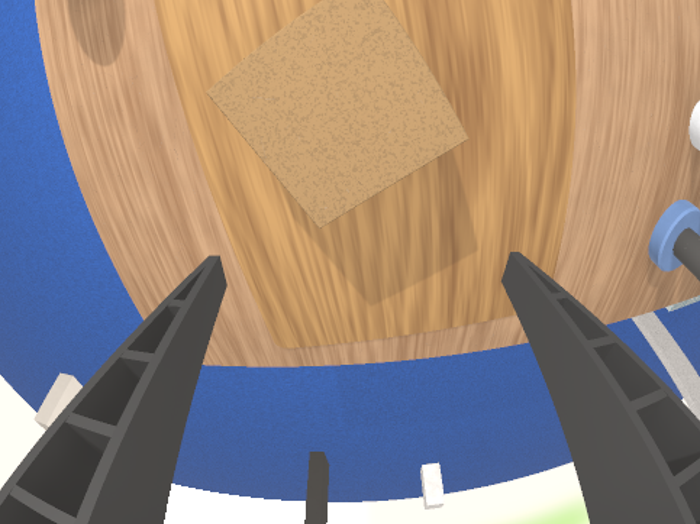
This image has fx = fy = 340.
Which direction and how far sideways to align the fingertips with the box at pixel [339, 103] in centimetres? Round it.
left by 1 cm
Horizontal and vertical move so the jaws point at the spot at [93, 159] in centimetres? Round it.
left by 23 cm, up by 0 cm
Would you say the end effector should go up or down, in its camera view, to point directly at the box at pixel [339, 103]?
up
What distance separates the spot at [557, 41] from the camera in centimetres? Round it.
roughly 18 cm
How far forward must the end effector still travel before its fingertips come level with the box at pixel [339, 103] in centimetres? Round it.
roughly 8 cm
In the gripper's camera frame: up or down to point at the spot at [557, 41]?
up
